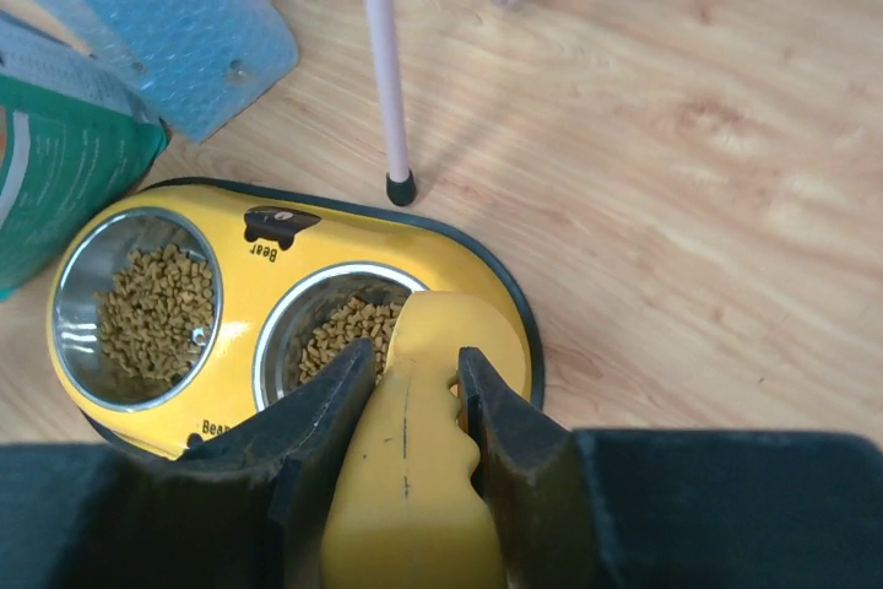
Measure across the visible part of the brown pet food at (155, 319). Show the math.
Physical size ≈ 9.6 cm
Edge pixels: (155, 250), (155, 379)
Size in the image = 379 - 250 = 129 px
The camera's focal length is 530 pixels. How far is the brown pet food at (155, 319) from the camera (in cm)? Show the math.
Distance from the camera = focal length * physical size / size in the image = 530 * 9.6 / 129 = 39.4 cm
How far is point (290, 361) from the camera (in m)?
0.343
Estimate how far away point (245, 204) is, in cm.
36.5
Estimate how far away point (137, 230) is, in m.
0.381
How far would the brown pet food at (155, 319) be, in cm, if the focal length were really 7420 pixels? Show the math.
Distance from the camera = focal length * physical size / size in the image = 7420 * 9.6 / 129 = 552.2 cm
